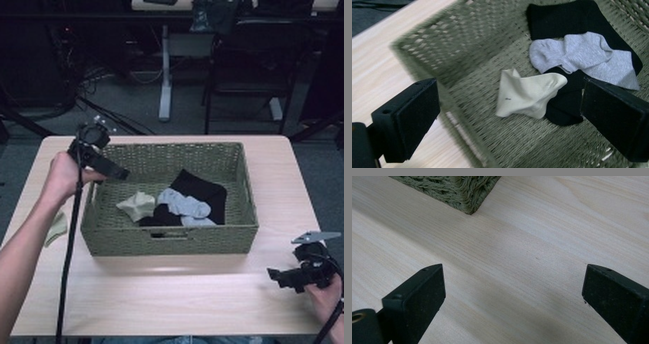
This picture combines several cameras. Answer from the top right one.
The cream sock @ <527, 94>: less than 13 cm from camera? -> No.
